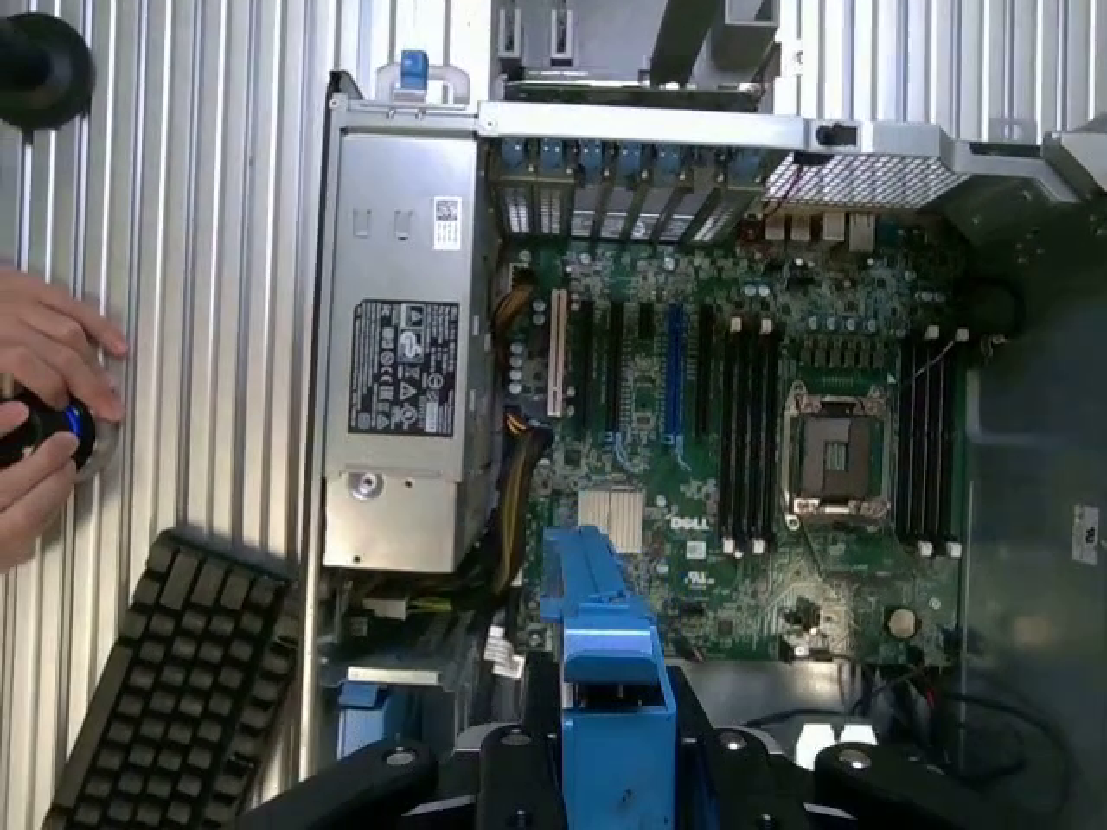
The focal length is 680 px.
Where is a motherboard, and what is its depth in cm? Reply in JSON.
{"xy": [744, 434], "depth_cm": 47.1}
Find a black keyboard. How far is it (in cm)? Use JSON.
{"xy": [175, 694], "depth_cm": 45.4}
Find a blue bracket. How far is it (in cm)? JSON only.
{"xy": [606, 642], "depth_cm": 11.4}
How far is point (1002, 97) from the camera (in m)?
0.496
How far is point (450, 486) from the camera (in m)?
0.324
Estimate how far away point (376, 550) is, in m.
0.324
